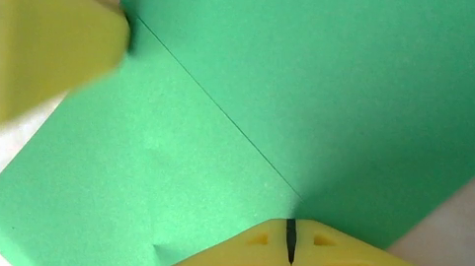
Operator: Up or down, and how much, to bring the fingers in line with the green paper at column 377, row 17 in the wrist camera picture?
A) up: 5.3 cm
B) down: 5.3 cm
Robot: A
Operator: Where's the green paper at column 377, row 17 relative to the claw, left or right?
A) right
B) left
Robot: A
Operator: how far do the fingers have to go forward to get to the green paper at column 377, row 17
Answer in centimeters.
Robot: 0.6 cm
